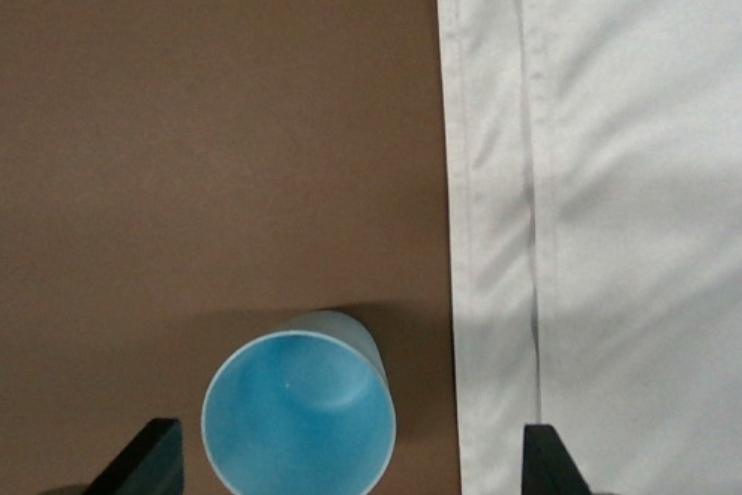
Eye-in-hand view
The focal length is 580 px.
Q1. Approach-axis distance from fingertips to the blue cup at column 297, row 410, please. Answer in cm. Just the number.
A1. 13.9

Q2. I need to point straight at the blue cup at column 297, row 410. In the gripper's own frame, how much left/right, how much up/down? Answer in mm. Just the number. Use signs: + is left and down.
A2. 39, 46

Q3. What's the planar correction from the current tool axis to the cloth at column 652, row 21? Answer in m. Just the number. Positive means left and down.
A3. -0.141, -0.155

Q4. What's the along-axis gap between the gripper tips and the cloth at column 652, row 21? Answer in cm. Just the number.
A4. 13.8

